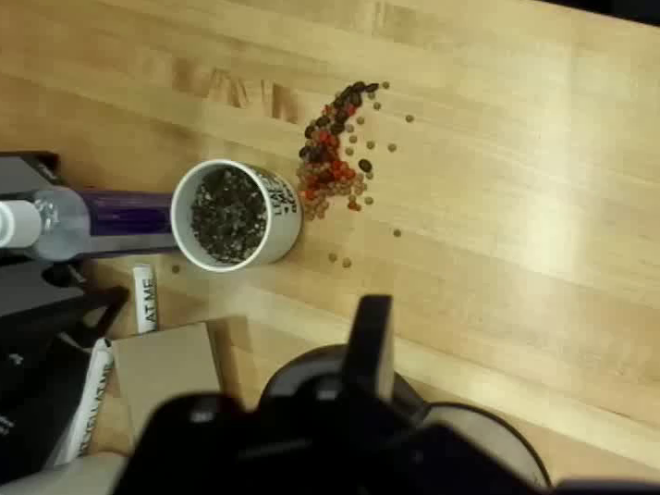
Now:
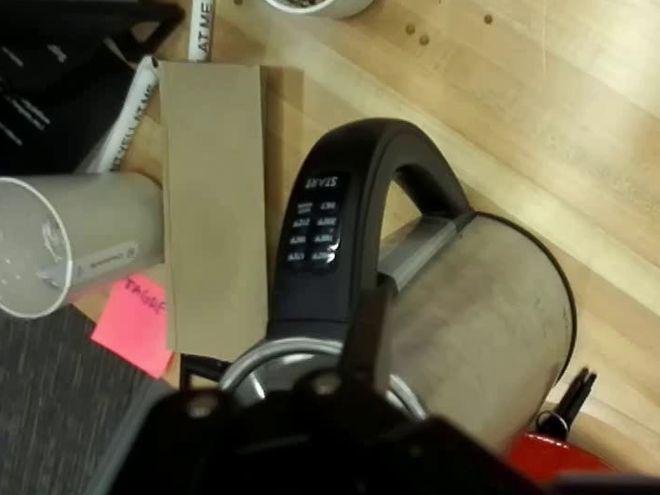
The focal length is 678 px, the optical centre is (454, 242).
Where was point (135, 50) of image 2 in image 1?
[87, 336]
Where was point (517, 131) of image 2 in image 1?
[447, 321]
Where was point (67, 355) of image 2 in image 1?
out of view
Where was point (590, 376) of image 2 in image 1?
out of view
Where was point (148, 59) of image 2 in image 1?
[101, 341]
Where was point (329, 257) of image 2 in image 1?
hidden
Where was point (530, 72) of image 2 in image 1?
[444, 268]
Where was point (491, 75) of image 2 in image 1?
[411, 279]
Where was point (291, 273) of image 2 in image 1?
out of view
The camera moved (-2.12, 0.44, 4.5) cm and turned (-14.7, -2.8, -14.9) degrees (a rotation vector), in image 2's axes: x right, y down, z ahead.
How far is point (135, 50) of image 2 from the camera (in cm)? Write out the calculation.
Same point in image 1: (87, 336)
Lens distortion: small
Corrected for the turn = (87, 336) rotated by (14.7, 2.8, 14.9) degrees = (134, 70)
Parallax in y = 70 - 50 = 20 px
Pixels from centre = 70 - 242 = -172 px
Depth = (focal length * move down - pixels from centre * move ahead) / parallax = (678 * 0.44 - (-172) * 4.5) / 20 = (298.32 - (-774)) / 20 = 1072.32 / 20 = 53.6 cm
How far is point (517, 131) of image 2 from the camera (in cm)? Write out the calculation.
Same point in image 1: (447, 321)
Lens distortion: small
Corrected for the turn = (447, 321) rotated by (14.7, 2.8, 14.9) degrees = (483, 148)
Parallax in x = 483 - 517 = -34 px
Pixels from centre = 483 - 454 = 29 px
Depth = (focal length * move right - pixels from centre * move ahead) / parallax = (678 * (-2.12) - 29 * 4.5) / (-34) = (-1437.36 - 130.5) / (-34) = -1567.86 / (-34) = 46.1 cm
